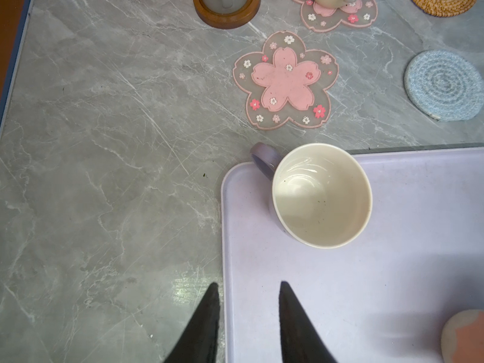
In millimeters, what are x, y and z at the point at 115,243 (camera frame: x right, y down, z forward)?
(-161, 74, 269)

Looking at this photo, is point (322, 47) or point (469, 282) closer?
point (469, 282)

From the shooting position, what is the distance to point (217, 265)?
25.6 centimetres

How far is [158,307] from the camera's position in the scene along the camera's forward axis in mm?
251

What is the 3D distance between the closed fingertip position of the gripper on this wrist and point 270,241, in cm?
16.3

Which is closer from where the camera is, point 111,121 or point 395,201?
point 395,201

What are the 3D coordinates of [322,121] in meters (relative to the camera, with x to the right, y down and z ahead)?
(0.113, -0.078, 0.278)

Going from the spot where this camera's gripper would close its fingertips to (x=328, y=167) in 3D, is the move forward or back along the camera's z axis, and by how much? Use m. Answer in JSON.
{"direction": "forward", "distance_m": 0.117}

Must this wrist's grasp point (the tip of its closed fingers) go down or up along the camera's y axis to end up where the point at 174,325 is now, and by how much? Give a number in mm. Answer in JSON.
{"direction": "down", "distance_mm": 110}

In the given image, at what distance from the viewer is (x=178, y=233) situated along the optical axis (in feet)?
0.871

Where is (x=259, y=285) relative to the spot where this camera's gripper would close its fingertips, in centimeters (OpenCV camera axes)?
(1.9, 6.7, 15.0)

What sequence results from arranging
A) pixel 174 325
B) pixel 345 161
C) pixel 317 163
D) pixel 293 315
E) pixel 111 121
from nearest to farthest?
pixel 293 315
pixel 345 161
pixel 317 163
pixel 174 325
pixel 111 121

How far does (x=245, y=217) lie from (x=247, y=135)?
10.6cm

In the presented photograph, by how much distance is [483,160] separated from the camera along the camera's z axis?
254 millimetres

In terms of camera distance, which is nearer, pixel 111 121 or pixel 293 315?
pixel 293 315

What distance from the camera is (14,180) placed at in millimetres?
293

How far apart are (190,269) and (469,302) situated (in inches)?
12.95

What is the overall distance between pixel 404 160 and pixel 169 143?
0.318 meters

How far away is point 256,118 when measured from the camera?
286mm

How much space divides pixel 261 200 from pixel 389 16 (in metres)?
0.336

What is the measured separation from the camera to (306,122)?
279mm

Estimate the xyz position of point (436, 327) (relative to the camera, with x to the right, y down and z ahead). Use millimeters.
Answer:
(222, 155, 226)

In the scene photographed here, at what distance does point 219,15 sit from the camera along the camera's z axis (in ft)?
1.021

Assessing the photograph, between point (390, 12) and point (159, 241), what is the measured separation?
46.9 centimetres

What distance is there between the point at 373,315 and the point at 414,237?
101mm

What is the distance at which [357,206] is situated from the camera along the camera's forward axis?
7.36 inches

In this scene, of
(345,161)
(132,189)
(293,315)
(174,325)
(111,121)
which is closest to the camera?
(293,315)
